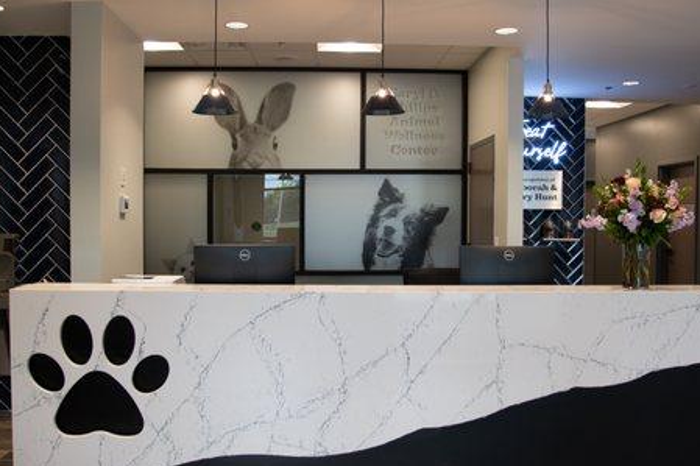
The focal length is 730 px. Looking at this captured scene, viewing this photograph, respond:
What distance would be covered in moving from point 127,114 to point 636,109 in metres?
6.87

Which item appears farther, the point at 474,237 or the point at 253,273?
the point at 474,237

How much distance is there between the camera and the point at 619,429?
11.8 ft

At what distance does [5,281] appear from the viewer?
5.20 metres

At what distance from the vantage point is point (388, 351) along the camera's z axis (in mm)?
3472

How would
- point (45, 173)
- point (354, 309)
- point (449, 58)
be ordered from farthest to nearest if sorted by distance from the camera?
1. point (449, 58)
2. point (45, 173)
3. point (354, 309)

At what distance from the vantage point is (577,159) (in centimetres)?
800

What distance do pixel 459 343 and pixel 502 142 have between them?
2658 mm

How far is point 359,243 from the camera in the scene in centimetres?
709

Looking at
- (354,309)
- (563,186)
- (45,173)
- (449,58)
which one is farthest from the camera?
(563,186)

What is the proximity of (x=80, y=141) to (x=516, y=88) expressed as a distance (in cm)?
326

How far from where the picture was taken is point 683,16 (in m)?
4.68

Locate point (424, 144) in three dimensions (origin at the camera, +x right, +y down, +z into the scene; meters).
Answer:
(0.73, -0.86, 7.07)

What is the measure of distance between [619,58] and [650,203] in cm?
274

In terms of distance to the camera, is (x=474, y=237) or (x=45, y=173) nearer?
(x=45, y=173)

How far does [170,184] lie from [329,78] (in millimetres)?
1851

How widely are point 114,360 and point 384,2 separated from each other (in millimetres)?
2605

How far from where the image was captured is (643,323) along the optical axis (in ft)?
11.7

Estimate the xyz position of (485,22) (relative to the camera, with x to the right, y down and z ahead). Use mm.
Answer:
(910, -1412, 4883)

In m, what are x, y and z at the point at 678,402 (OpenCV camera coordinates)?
(1.64, 0.85, 3.62)

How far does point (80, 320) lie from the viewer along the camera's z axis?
349 cm

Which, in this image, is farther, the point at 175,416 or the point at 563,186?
the point at 563,186

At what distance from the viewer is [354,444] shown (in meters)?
3.50
